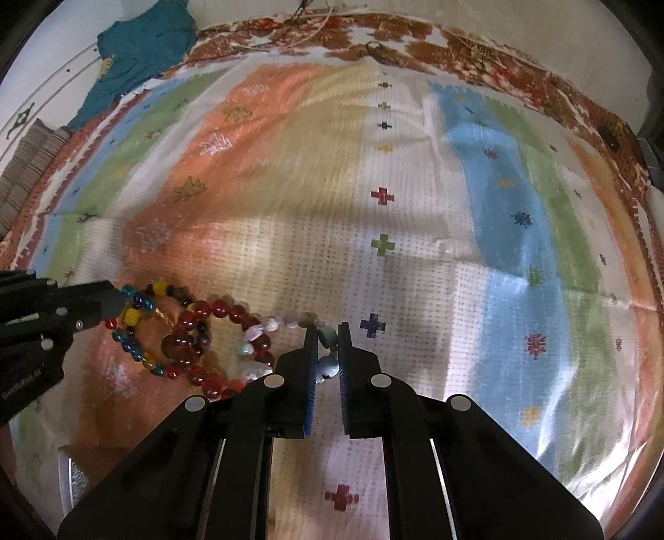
[request] How far away does the surface at <238, 249> sit from the point where this was shot?
[reply] roughly 18.1 cm
[request] How much further from the camera does the surface at <402, 87> appear to be than the surface at <516, 349>?
[reply] roughly 15.4 cm
[request] How far into the scene is the surface at <169, 281>, counting from the camera?
[reply] roughly 17.8 cm
[request] What's the distance between the surface at <258, 183> and the surface at <402, 87>?
[reply] roughly 28.0 cm
[request] Tell me the distance from the viewpoint to the surface at <258, 183>.
[reply] roughly 21.3 cm
[request] What is the depth value of the surface at <264, 114>?
[reply] roughly 27.0 cm
[request] Say how far the surface at <169, 281> is from the surface at <516, 349>.
[reply] roughly 27.8 cm
